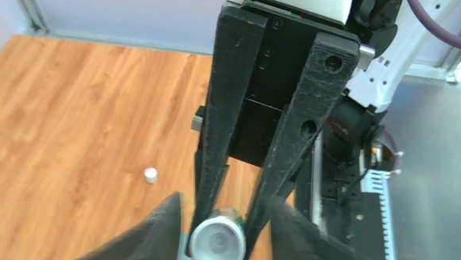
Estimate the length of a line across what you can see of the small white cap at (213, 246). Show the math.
True size ≈ 1.9 cm
Edge pixels: (190, 246), (245, 246)
Size in pixels = 245 − 190 = 55 px
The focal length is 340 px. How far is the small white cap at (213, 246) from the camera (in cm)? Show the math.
Distance from the camera = focal length × true size / size in pixels = 340 × 1.9 / 55 = 11.7 cm
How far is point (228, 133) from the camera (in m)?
0.172
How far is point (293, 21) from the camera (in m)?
0.159
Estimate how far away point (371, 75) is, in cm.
48.6
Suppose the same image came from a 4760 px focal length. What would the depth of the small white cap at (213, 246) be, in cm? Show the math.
Distance from the camera = focal length × true size / size in pixels = 4760 × 1.9 / 55 = 164.4 cm
